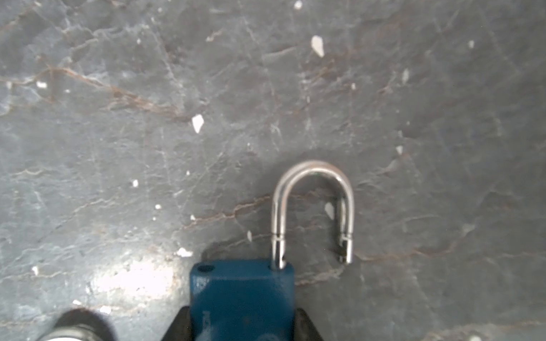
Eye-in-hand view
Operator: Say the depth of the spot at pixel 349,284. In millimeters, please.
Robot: About 98 mm
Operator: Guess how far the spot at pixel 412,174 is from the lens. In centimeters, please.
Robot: About 9.8 cm
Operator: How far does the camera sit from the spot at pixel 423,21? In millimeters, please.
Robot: About 95 mm
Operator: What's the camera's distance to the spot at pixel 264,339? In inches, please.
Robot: About 3.1 in
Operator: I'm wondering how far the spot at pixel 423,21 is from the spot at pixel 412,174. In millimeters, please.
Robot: About 51 mm
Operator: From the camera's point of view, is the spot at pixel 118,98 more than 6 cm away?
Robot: Yes
